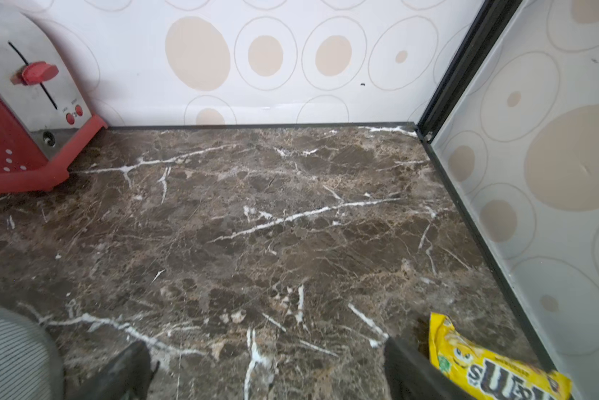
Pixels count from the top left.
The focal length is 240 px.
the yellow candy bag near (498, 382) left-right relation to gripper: right
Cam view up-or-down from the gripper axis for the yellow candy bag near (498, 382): down
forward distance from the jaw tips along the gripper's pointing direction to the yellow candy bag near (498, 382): 2.7 in
